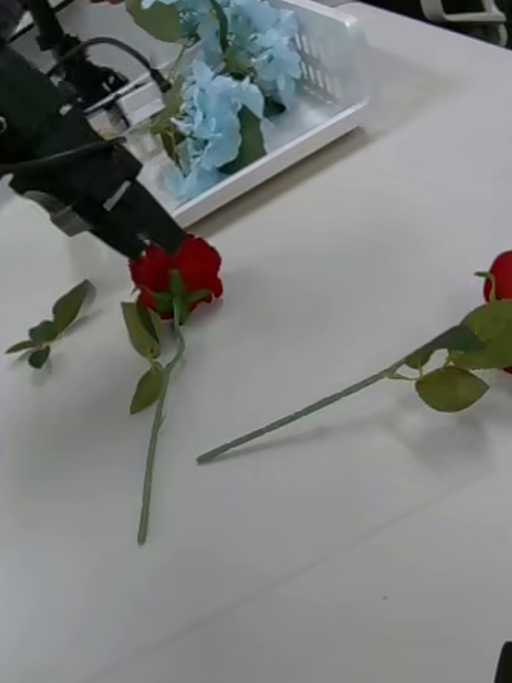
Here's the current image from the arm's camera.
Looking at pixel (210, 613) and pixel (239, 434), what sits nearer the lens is pixel (210, 613).
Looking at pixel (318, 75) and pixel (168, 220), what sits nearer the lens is pixel (168, 220).
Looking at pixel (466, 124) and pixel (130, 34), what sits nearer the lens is pixel (466, 124).
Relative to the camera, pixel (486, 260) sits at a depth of 20.5 in.
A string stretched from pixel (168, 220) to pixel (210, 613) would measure 12.1 in.
